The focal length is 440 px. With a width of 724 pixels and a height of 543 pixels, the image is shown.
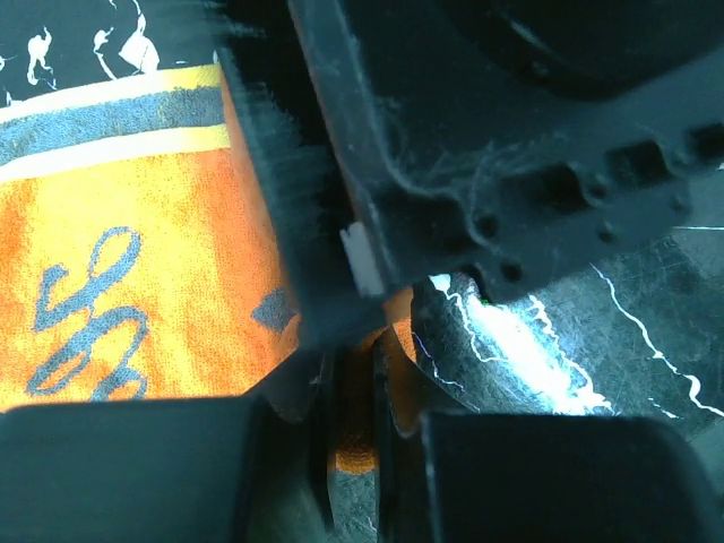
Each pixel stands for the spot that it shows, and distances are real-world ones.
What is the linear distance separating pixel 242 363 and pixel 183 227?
5.9 centimetres

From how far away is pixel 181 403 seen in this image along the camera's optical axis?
35mm

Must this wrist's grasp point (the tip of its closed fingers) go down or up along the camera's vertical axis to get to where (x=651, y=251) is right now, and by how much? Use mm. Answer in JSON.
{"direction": "up", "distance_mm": 28}

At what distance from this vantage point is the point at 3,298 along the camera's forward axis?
0.181 meters

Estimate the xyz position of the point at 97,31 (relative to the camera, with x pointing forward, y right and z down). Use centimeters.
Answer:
(18.5, -11.3, -10.4)

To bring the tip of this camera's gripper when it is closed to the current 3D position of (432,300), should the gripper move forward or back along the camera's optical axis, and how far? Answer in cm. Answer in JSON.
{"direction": "forward", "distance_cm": 2.1}

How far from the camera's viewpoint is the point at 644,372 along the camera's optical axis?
0.528ft

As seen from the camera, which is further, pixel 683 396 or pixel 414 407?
pixel 683 396

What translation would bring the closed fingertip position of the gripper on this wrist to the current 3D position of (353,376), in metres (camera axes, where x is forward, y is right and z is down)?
(-0.031, -0.001, 0.008)

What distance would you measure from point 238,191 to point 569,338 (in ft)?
0.460

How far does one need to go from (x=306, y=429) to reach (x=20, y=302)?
0.173 m

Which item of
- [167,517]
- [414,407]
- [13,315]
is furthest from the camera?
[13,315]

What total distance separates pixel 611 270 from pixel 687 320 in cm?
3.2

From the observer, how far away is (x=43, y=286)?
0.181 metres

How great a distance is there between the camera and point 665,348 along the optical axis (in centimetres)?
16.0

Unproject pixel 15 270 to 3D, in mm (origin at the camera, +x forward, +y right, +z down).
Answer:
(182, -146, -2)

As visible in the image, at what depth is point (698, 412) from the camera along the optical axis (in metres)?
0.159

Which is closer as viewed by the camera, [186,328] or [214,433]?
[214,433]

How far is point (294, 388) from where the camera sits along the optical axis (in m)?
0.087

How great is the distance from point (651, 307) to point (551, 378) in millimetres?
44

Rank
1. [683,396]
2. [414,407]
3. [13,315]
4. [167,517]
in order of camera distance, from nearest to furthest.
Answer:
[167,517] → [414,407] → [683,396] → [13,315]

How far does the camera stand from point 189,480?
3.4 cm

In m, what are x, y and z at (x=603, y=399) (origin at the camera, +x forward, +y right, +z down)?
(0.163, 0.089, 0.046)

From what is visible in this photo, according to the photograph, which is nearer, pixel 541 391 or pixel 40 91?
pixel 541 391

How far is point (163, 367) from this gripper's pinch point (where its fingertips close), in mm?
83

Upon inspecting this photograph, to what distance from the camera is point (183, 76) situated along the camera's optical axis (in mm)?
180

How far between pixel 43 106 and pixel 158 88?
54 millimetres
